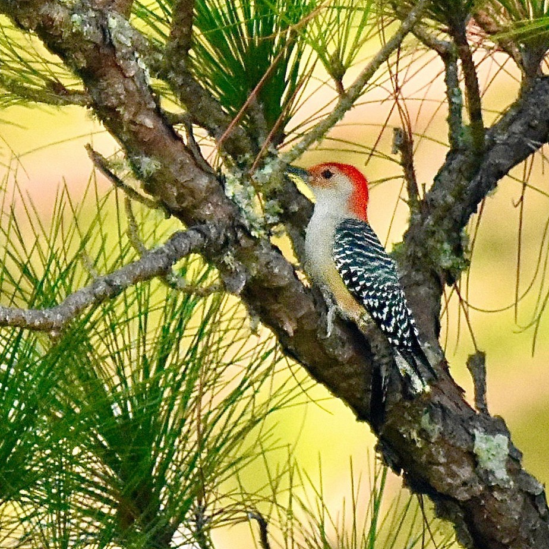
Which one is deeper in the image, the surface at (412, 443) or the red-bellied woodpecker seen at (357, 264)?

the red-bellied woodpecker seen at (357, 264)

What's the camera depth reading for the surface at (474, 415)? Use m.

around 1.056 m

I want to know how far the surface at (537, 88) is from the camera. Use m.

around 1.101 m

